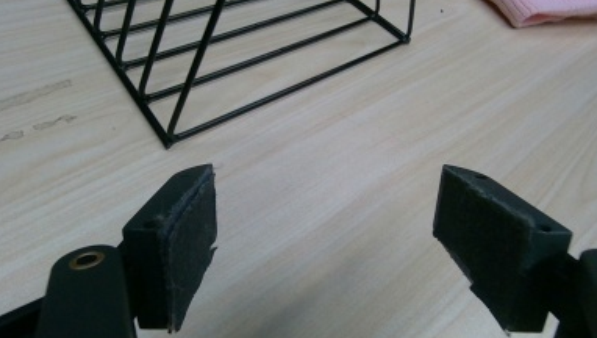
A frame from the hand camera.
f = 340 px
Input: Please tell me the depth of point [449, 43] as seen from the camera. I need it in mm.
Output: 267 millimeters
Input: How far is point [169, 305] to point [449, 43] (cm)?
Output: 27.7 centimeters
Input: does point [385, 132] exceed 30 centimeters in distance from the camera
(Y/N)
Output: N
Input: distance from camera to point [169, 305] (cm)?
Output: 6.9 centimeters
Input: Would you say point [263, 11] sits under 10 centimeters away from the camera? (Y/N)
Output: N
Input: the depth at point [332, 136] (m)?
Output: 0.193 meters
